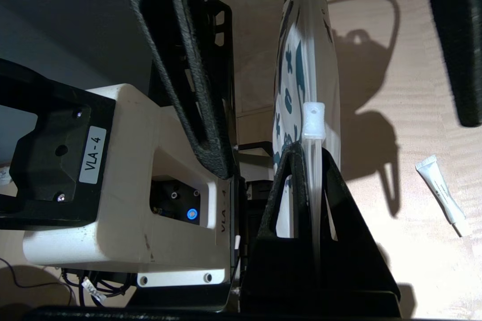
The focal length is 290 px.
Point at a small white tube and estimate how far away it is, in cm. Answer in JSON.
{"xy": [427, 167], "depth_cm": 26.1}
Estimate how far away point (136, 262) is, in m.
0.218
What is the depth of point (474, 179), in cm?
25.7
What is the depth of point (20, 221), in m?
0.161
